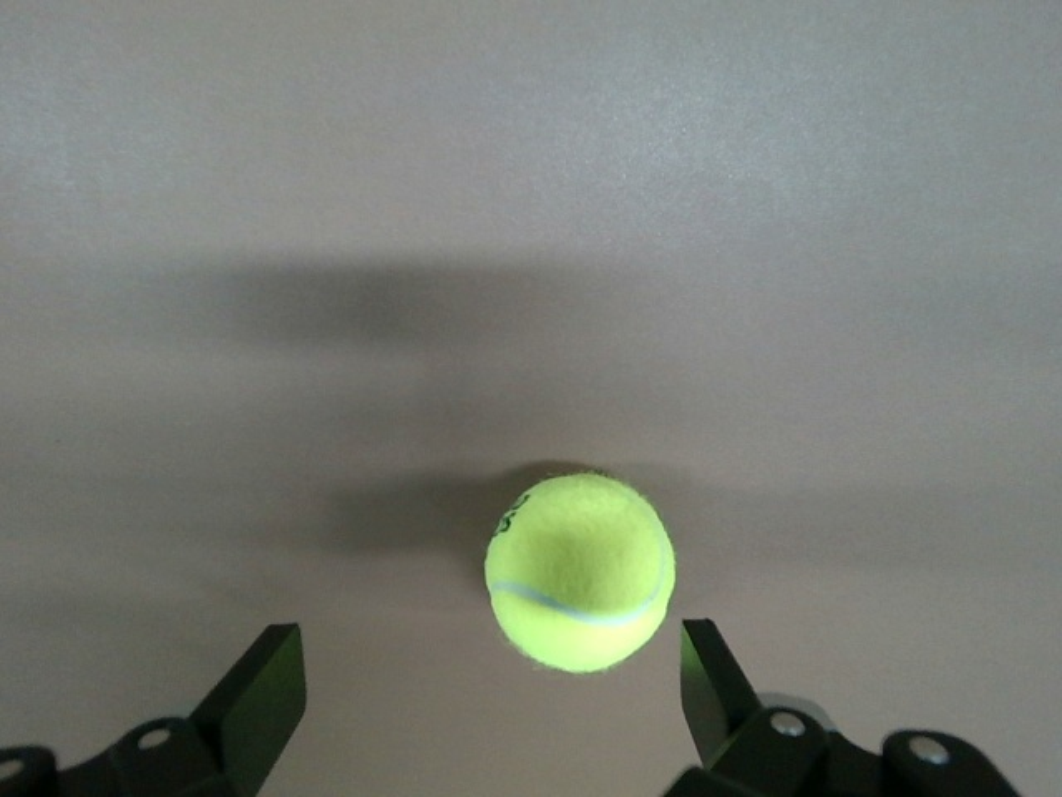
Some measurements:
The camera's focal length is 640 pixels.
Measured across, the tennis ball at pixel x=579, y=570 comes to 2.7 in.
The camera sees the tennis ball at pixel x=579, y=570 at a depth of 8.2 in.
